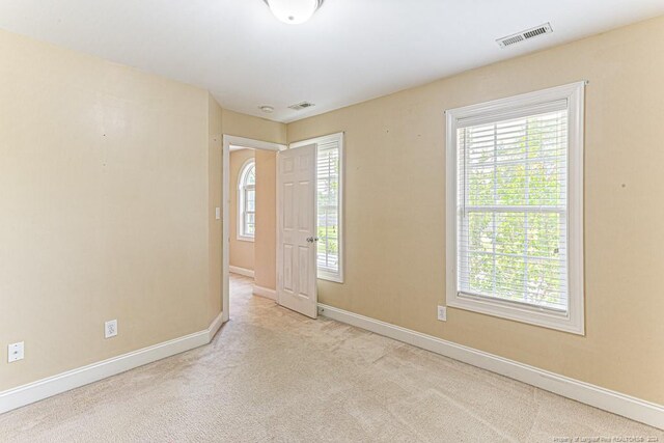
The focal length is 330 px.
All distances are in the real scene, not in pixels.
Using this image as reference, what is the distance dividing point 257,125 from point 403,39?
2.33 meters

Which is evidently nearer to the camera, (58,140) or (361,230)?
(58,140)

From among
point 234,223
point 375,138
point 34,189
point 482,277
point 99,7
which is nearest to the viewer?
point 99,7

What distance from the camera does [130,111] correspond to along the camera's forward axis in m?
2.66

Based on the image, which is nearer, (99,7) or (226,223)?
(99,7)

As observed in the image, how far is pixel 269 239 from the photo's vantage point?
4766 mm

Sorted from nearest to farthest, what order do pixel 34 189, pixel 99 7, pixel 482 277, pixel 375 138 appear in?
pixel 99 7 < pixel 34 189 < pixel 482 277 < pixel 375 138

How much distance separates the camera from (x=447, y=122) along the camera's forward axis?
9.31 ft

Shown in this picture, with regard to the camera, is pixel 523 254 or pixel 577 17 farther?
pixel 523 254

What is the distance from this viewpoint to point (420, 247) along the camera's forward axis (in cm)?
306

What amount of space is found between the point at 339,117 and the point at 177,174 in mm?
1872

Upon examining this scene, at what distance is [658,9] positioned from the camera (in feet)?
6.16

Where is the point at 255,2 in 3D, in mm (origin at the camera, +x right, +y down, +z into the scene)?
(-423, -1213, 1811)

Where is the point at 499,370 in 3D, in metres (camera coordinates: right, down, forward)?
(1.31, 1.17, 2.55)

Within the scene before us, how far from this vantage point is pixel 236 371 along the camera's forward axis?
2.60 metres

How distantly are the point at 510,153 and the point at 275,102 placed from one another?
2.35 meters

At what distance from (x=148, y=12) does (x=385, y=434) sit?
280 centimetres

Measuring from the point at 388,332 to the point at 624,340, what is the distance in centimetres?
182

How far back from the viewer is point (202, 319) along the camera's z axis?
3.15m

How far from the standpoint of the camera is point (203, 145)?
10.2 feet

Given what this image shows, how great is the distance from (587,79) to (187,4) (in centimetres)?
255

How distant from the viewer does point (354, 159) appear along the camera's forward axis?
12.0ft

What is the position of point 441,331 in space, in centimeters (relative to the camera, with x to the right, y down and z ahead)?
(98, 98, 292)
